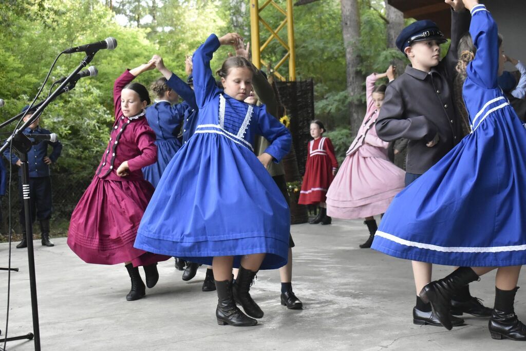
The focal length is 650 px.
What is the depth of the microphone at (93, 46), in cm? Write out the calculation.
Edge pixels: (62, 52), (117, 42)
True size parallel to the image plane ≈ 27.3 cm
Size in the image = √((117 − 62)² + (52 − 42)²) = 56 px
Depth = focal length × true size / size in the image = 650 × 27.3 / 56 = 316.9 cm
